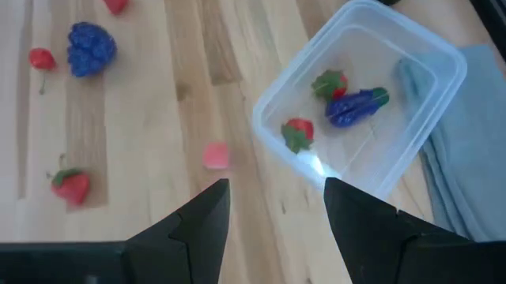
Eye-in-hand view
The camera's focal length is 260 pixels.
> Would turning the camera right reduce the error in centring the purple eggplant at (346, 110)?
Yes
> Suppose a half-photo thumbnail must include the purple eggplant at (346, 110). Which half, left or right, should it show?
Right
